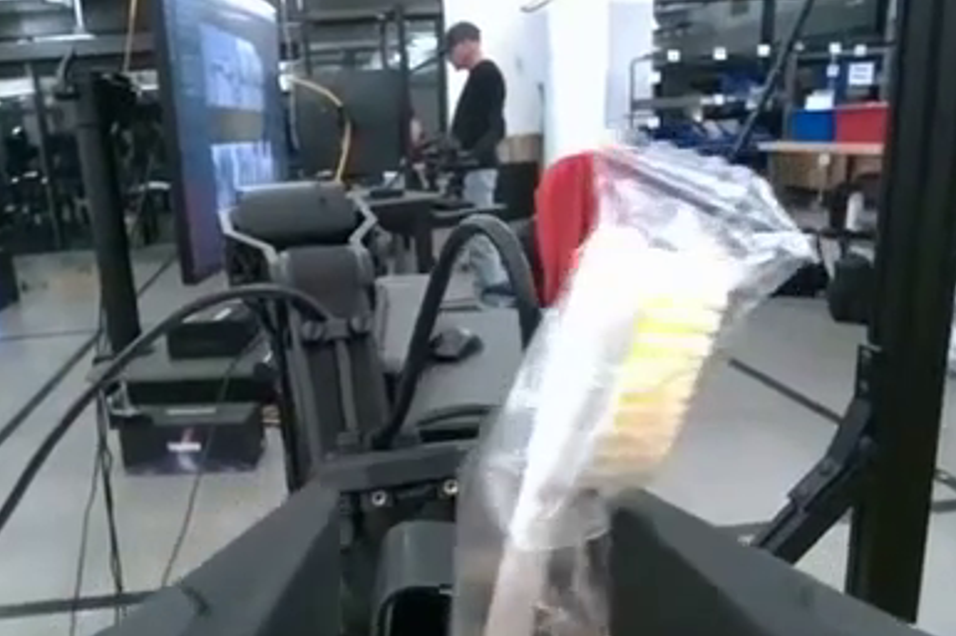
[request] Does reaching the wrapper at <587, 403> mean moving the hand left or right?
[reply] Right.
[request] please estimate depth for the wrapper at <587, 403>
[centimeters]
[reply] About 9.8 centimetres.
